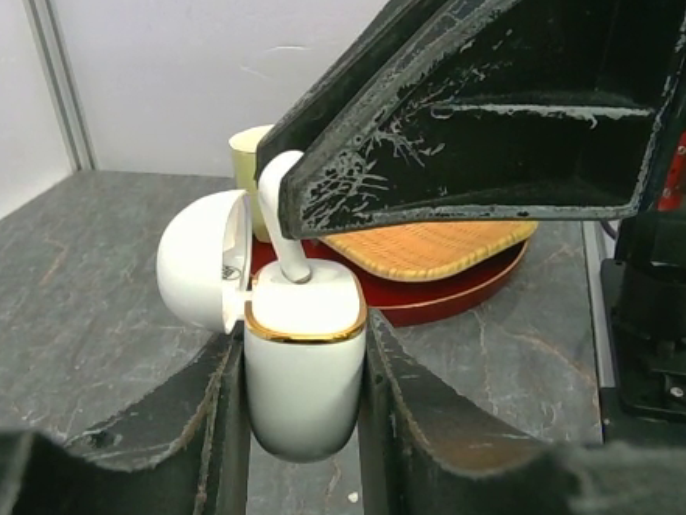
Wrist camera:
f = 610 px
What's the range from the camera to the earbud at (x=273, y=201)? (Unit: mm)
126mm
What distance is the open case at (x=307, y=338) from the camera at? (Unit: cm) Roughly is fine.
10cm
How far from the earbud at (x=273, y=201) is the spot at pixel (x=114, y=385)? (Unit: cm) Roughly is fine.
41cm
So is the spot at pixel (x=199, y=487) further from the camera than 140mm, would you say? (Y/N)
N
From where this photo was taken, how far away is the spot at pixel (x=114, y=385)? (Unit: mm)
484mm
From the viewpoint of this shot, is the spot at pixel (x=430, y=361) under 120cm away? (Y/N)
Y
